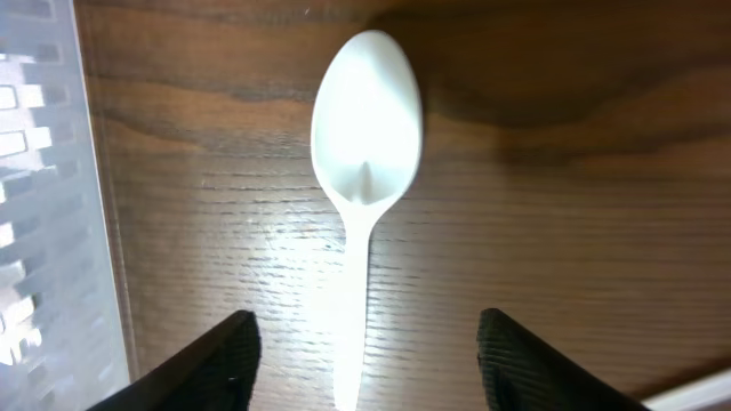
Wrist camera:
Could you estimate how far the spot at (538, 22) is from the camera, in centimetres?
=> 11.8
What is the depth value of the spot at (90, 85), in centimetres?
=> 13.9
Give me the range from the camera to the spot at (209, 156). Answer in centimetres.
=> 14.5
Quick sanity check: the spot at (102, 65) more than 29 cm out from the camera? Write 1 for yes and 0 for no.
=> 0
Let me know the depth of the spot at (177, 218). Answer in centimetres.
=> 15.5
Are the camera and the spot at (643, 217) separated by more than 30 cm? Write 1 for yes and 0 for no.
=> 0
